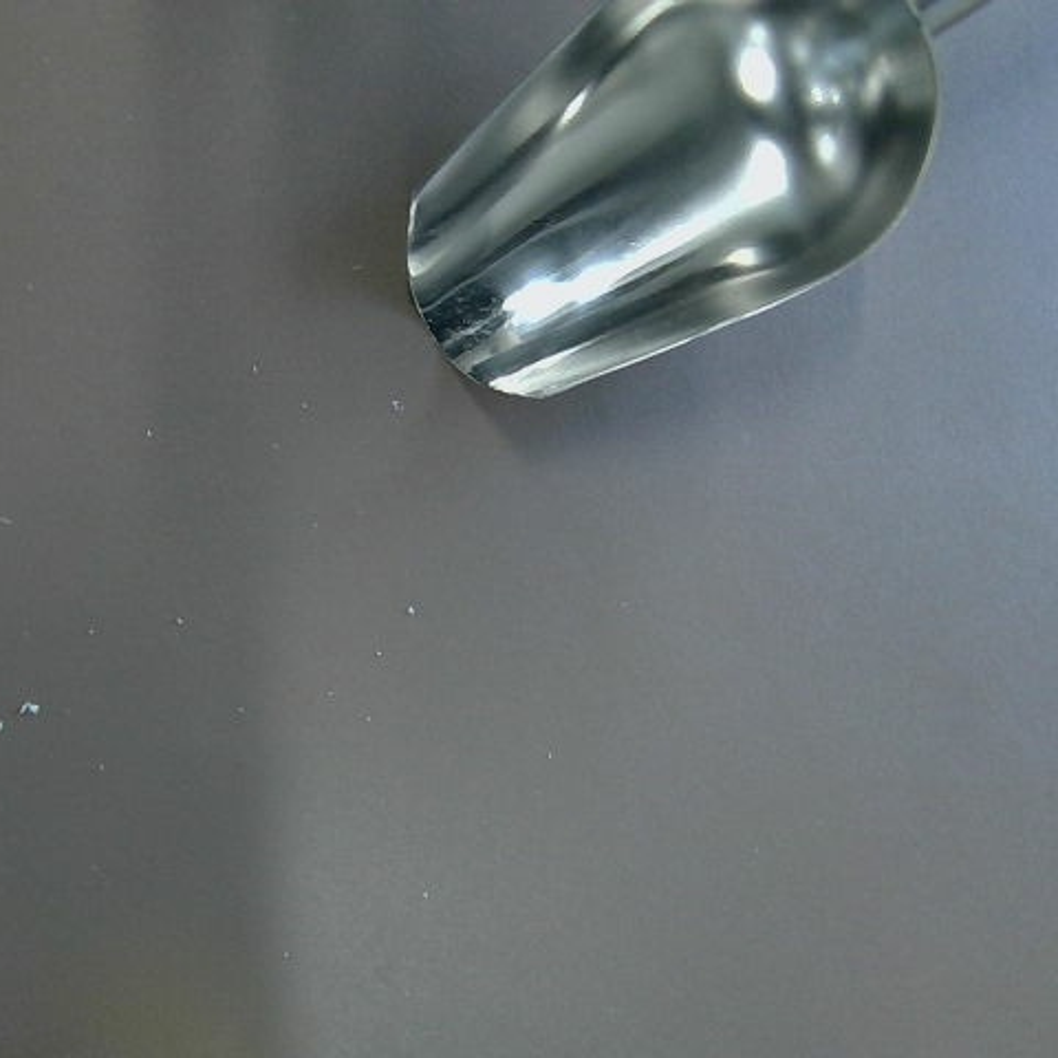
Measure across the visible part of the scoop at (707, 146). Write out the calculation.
True size ≈ 14.9 cm
Endpoints: (408, 271), (931, 54)
Size in the image = √((931 − 408)² + (271 − 54)²) = 566 px
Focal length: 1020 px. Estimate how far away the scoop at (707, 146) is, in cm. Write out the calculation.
Depth = focal length × true size ÷ size in the image = 1020 × 14.9 ÷ 566 = 26.9 cm
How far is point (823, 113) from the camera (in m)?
0.280
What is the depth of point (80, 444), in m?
0.309
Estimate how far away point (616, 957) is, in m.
0.313
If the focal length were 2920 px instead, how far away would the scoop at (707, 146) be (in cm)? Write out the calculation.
Depth = focal length × true size ÷ size in the image = 2920 × 14.9 ÷ 566 = 76.9 cm
